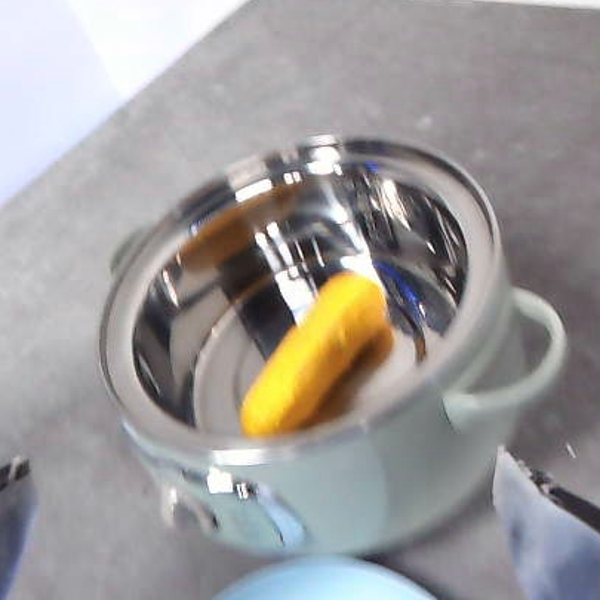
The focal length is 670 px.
Would the gripper have to move left or right to meet the steamer @ (334, 368)?
=> right
Along the gripper's pointing direction, how far is the fingertip plane from the steamer @ (334, 368)?
=> around 10.3 in
